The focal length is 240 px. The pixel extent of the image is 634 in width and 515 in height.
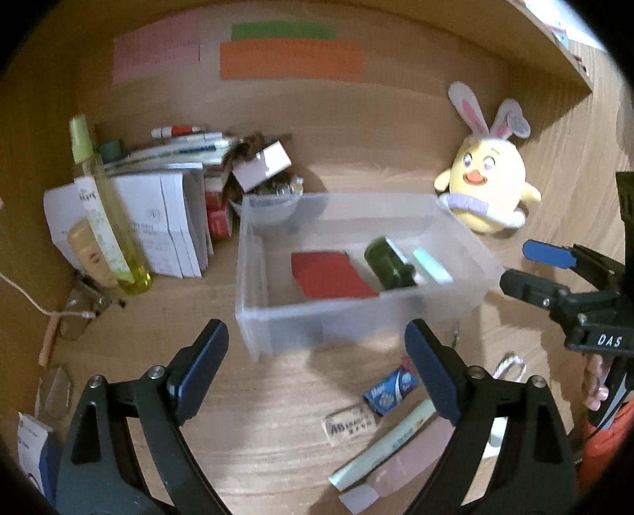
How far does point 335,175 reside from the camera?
1.301 feet

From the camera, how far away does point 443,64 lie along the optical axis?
277mm

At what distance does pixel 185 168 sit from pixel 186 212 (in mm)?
44

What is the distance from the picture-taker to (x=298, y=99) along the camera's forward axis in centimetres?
30.1

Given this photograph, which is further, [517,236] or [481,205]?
[517,236]

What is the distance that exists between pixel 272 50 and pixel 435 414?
0.46 m

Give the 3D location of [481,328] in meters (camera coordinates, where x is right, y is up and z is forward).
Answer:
(0.195, -0.085, 0.231)

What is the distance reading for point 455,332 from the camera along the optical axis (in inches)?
9.00

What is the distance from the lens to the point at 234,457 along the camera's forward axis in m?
0.13

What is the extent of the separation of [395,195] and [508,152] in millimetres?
236

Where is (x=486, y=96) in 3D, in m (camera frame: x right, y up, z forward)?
(0.336, 0.316, 0.315)

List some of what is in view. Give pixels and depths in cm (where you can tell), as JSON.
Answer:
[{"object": "pink tube", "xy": [396, 471]}, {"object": "clear plastic bin", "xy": [254, 277]}, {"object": "small blue packet", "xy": [390, 390], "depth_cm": 17.7}]

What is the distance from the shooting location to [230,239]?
0.33 m

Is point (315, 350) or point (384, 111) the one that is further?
point (384, 111)

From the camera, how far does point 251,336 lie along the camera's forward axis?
167 mm

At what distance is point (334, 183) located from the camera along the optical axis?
405 millimetres

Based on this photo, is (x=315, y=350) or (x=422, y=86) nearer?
(x=315, y=350)

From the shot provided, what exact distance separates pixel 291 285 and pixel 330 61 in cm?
31.7
